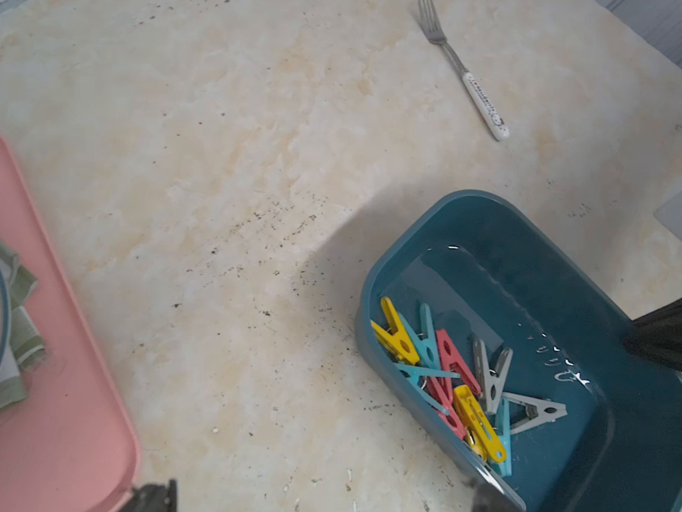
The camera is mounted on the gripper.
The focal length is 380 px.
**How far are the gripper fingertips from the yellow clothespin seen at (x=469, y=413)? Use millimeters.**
That's about 234 millimetres.

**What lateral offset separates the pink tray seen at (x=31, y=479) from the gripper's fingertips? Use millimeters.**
About 177 millimetres to the left.

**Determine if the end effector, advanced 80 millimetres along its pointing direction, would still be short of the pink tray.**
Yes

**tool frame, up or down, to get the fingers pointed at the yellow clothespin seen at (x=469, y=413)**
Go down.

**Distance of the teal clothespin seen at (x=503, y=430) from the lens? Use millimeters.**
Looks like 298 millimetres.

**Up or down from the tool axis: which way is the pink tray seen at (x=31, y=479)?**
In the gripper's frame, pointing straight at the pink tray seen at (x=31, y=479) requires the gripper to move down.

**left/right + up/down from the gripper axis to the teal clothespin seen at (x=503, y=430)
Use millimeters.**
Go 154 millimetres to the right and 146 millimetres down.

